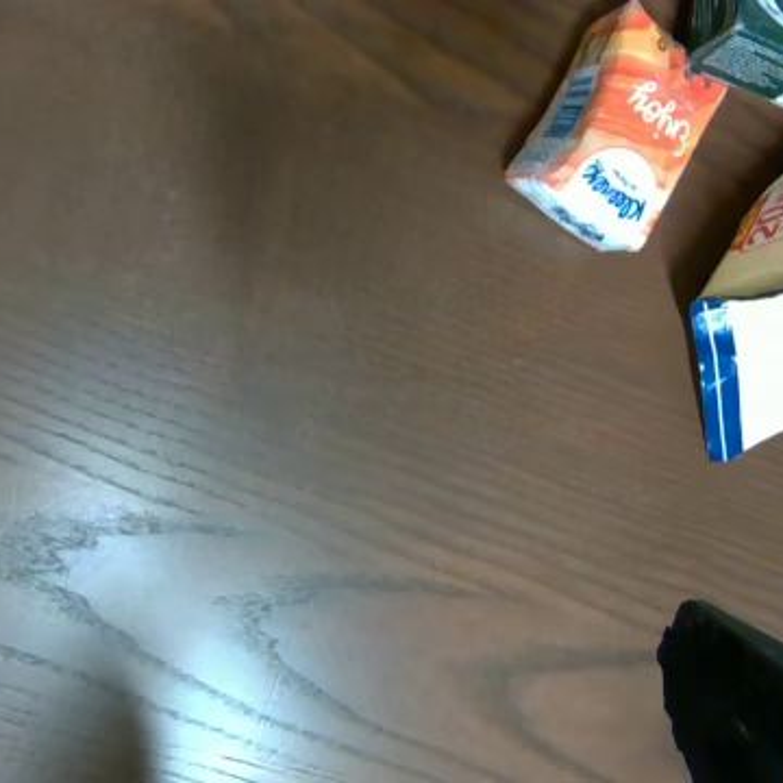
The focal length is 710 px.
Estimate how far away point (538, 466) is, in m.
0.298
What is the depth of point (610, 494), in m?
0.304
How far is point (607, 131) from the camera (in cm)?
24.2
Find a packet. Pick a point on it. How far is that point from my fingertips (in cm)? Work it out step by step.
Where the fingertips would meet: pixel (311, 643), depth ≈ 9.5 cm
Packet: pixel (601, 162), depth ≈ 24.4 cm
Forward = object depth - fingertip depth = 24.4 - 9.5 = 14.9 cm
Right of the fingertips ≈ 9.9 cm
Down from the fingertips ≈ -11.4 cm
Distance = √(forward² + right² + down²) = √(14.9² + 9.9² + (-11.4)²) = 21.2 cm
